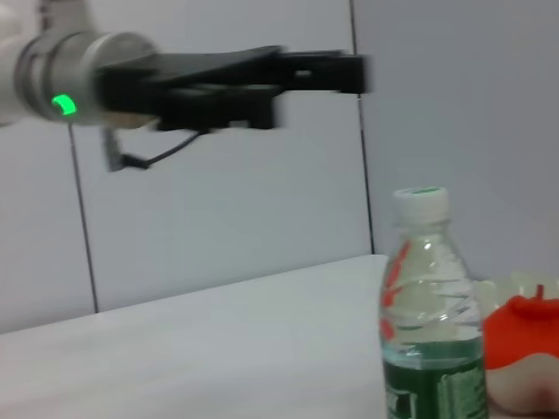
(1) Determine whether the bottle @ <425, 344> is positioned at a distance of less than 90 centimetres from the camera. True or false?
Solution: true
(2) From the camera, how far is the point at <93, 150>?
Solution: Seen from the camera, the point at <93, 150> lies at a depth of 89.2 centimetres.
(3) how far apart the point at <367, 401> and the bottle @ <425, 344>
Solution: The vector from the point at <367, 401> to the bottle @ <425, 344> has a length of 17.6 centimetres.
